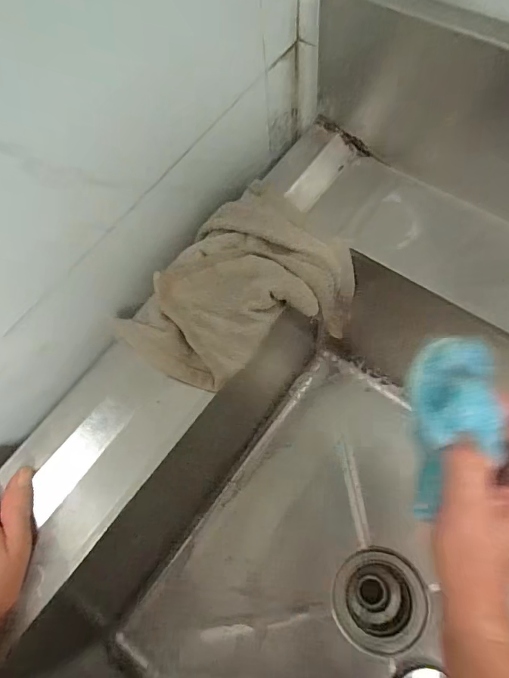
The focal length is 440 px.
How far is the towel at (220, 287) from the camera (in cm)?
44.3
